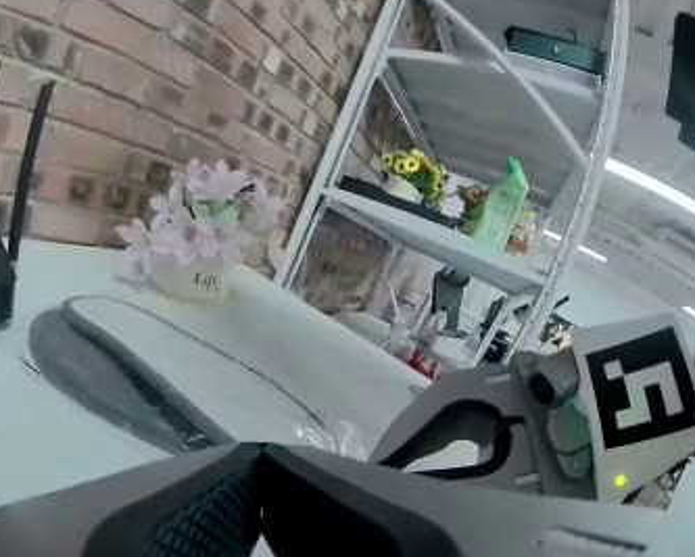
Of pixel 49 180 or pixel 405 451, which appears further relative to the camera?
pixel 49 180

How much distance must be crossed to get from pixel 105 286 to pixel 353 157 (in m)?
0.846

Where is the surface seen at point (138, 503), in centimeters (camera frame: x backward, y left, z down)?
(-5.5, 4.7, 5.7)

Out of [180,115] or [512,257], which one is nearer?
[180,115]

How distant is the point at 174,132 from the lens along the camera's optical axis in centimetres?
45.7

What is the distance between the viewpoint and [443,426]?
0.203m

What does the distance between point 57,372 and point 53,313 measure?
87 mm

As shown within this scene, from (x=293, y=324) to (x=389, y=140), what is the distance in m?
0.896

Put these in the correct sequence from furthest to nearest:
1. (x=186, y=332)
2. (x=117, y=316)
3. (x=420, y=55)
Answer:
(x=420, y=55), (x=186, y=332), (x=117, y=316)

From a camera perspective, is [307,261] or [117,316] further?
[307,261]

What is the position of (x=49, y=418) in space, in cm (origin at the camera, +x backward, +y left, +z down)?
(-13.0, 18.2, 9.2)

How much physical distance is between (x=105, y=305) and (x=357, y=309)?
1425mm

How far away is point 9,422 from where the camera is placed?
0.350 feet

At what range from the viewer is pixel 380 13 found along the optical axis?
0.747 metres

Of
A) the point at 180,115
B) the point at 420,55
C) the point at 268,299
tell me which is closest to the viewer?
the point at 180,115

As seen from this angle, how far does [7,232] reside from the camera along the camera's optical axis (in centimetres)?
27.4

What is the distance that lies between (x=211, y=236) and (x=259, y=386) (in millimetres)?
182

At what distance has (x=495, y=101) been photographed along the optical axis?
31.61 inches

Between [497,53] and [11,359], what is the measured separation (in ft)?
3.177

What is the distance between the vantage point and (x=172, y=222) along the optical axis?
33.6cm

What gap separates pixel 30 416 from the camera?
0.121m

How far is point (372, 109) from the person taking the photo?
97.1cm

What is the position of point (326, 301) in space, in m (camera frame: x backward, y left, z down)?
(-1.288, 0.082, 0.094)
